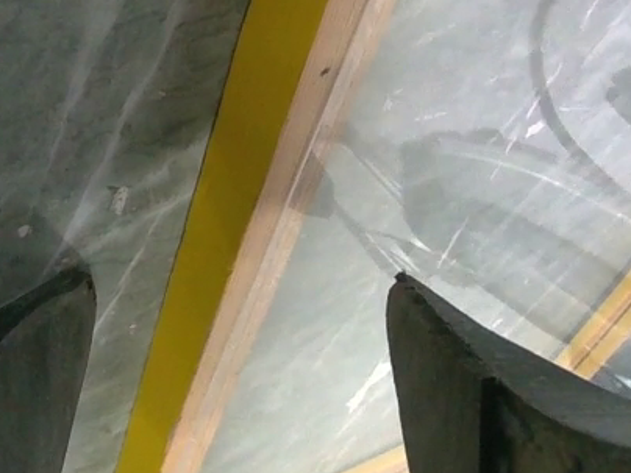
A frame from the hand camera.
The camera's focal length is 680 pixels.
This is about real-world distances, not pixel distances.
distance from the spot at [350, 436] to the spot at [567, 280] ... 5.3 inches
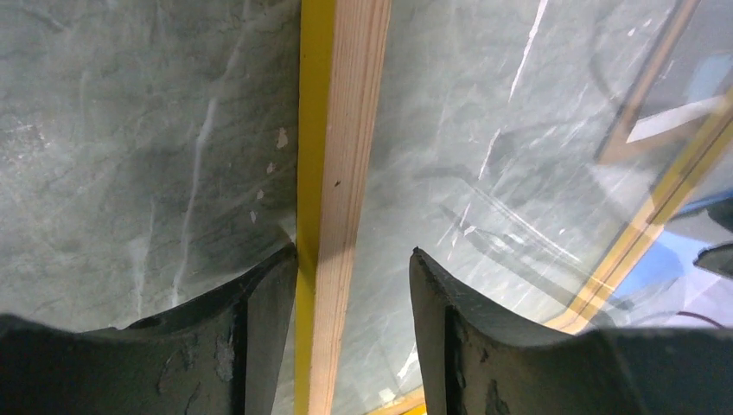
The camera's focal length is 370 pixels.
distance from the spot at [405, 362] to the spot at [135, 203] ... 9.1 inches
